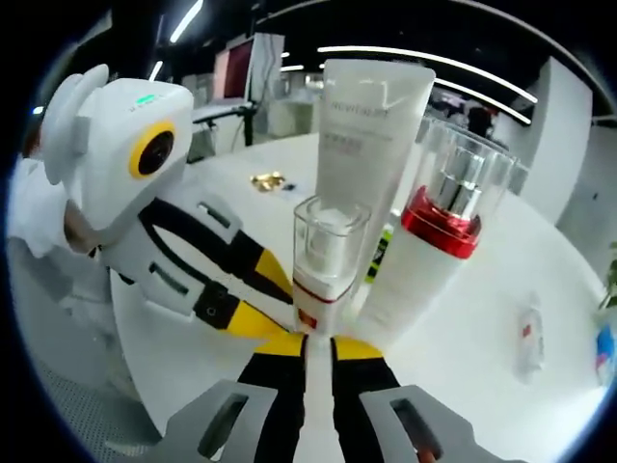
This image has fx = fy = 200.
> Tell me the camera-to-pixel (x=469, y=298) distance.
195 millimetres
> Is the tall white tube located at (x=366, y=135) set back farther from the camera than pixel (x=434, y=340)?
no
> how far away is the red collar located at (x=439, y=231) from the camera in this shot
73 millimetres
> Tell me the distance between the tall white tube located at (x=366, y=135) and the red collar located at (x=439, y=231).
53 millimetres
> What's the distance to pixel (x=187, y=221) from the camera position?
111 millimetres
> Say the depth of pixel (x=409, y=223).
82 millimetres
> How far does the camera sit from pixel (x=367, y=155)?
88 millimetres
